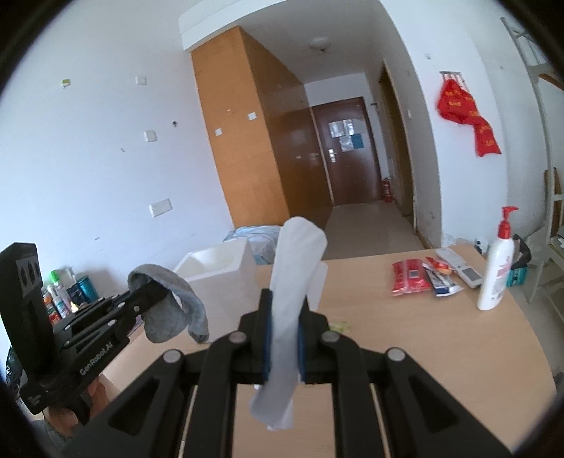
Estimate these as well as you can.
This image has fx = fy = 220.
> Which would the camera see as farther away: the grey cloth seen at (169, 310) or the remote seen at (458, 264)?
the remote
> Give the depth of the white cloth seen at (293, 282) relative to the camera. (Unit: mm) No need to be exact. Say it as you would aloud.
one hundred three millimetres
> Give me the depth of the point at (372, 376). (Unit: mm) No need to be exact. Say it as you would aloud.
sixty-three millimetres
